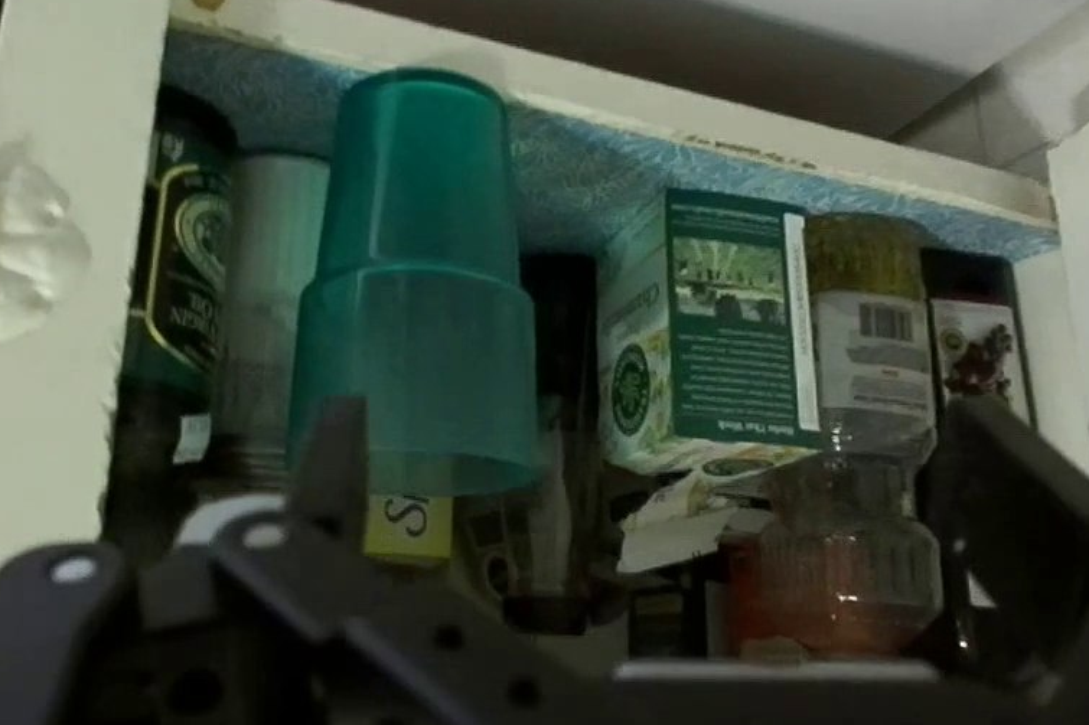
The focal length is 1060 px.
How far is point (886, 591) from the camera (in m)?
0.43
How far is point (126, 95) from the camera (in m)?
0.31
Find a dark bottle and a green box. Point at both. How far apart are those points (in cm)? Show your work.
Dark bottle: at (179, 280), depth ≈ 37.0 cm
Green box: at (704, 290), depth ≈ 45.0 cm
Difference in the image plane ≈ 20.3 cm
Depth difference = 45.0 − 37.0 = 8.0 cm
Total distance = √(difference in the image plane² + depth difference²) = √(20.3² + 8.0²) = 21.8 cm
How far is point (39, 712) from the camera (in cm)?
8.7
